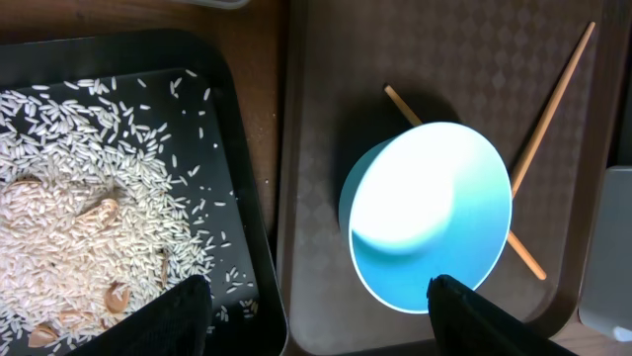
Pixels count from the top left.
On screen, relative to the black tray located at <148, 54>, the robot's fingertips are lower.
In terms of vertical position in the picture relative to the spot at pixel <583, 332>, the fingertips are further up.
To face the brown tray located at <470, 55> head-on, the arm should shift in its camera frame up.
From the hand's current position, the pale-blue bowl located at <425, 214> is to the right.
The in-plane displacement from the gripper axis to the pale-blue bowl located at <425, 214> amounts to 8.0 cm to the right and 5.7 cm down.
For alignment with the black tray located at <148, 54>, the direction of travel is left.
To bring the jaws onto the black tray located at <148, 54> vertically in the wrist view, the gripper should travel 5.7 cm up.
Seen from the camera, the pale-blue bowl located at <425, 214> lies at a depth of 23.9 cm.
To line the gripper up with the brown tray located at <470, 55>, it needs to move 11.7 cm to the right.
